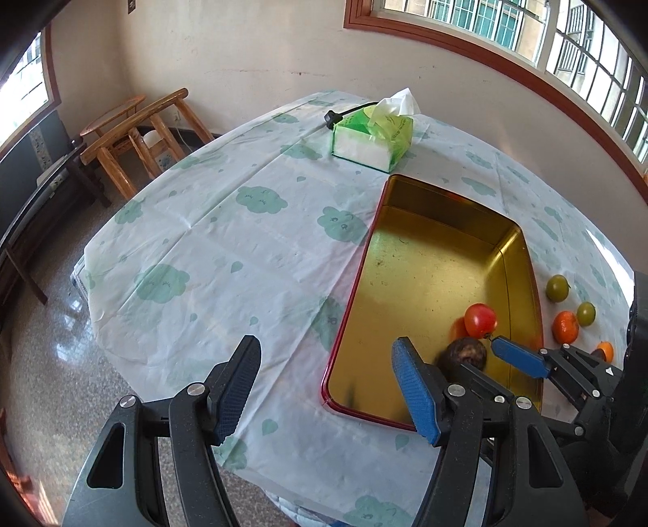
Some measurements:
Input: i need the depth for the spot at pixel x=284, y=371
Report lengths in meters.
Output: Roughly 0.180 m from the viewpoint.
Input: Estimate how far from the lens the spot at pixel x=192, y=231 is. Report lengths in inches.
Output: Somewhere near 9.8 in.
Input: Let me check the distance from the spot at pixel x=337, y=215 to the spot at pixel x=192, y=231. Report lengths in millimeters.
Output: approx 165 mm
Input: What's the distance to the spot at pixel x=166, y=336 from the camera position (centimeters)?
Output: 18.4 cm from the camera.
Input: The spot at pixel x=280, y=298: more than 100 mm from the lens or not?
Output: Yes.
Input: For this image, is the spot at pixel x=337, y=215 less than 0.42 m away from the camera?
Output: Yes.
